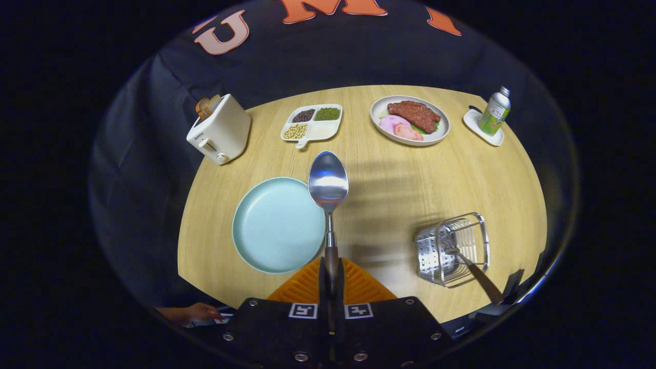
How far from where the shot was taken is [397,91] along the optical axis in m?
0.431

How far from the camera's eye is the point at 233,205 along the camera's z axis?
0.364 metres

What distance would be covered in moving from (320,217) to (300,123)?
299 mm

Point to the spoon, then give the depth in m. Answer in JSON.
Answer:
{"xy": [328, 182], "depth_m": 0.157}

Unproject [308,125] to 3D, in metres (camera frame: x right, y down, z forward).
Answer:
(-0.063, -0.195, 0.403)

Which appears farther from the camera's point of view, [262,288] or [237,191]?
[237,191]

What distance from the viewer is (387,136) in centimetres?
33.7

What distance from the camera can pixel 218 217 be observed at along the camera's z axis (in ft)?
1.183

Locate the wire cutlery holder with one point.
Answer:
(453, 249)

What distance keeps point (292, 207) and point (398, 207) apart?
0.647 ft

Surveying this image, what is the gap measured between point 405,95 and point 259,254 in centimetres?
63.5

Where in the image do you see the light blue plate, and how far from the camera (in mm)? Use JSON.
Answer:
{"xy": [276, 225], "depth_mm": 313}

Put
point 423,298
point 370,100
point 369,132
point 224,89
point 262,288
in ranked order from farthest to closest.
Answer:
point 224,89 → point 370,100 → point 369,132 → point 262,288 → point 423,298

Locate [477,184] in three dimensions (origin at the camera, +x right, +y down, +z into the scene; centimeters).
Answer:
(30.0, -1.5, 25.2)

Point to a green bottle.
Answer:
(494,113)

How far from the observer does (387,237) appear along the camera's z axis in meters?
0.265

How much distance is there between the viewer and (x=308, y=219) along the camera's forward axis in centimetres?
29.9

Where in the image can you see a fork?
(474,274)

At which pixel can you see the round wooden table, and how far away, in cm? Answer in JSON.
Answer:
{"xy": [400, 184], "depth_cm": 29.8}

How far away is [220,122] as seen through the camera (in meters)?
0.325

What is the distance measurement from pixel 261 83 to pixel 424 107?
0.674 m

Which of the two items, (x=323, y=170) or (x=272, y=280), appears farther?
(x=272, y=280)

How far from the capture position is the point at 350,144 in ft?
1.200
